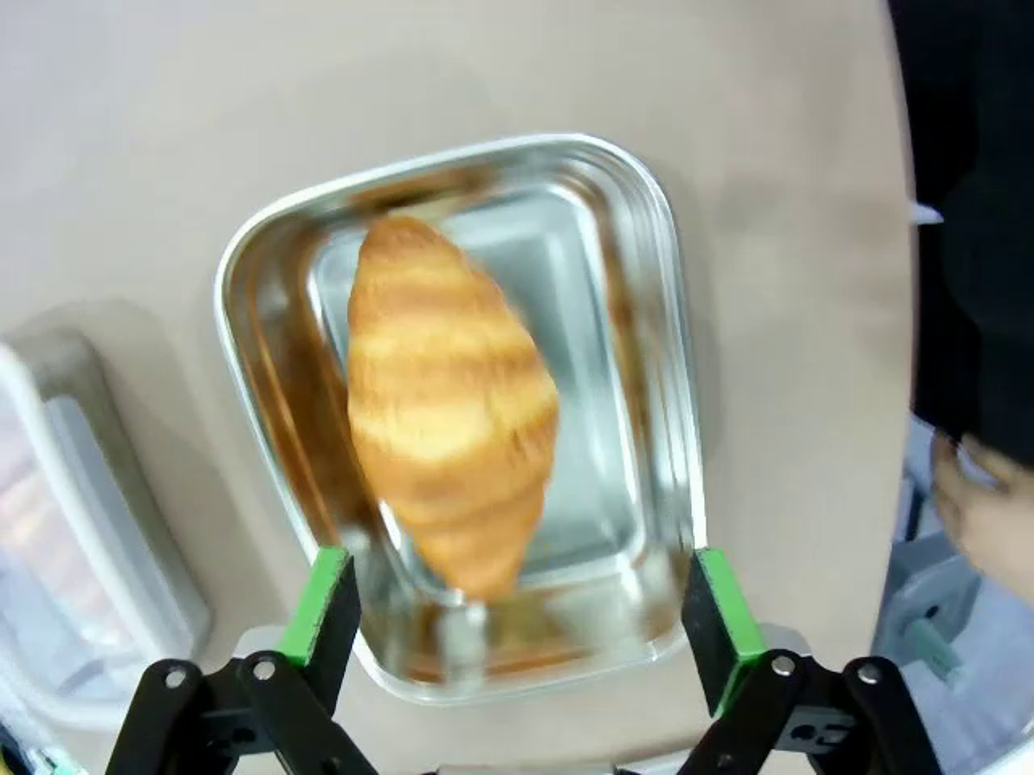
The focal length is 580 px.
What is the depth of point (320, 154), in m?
0.18
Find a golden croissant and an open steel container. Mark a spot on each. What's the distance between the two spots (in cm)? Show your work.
Golden croissant: pixel (449, 420), depth ≈ 16.8 cm
Open steel container: pixel (647, 242), depth ≈ 15.7 cm
Gap across the image ≈ 7.5 cm
Depth gap = 16.8 − 15.7 = 1.1 cm
Total distance = √(gap across the image² + depth gap²) = √(7.5² + 1.1²) = 7.6 cm
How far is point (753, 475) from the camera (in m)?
0.23
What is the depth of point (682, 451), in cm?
17.0
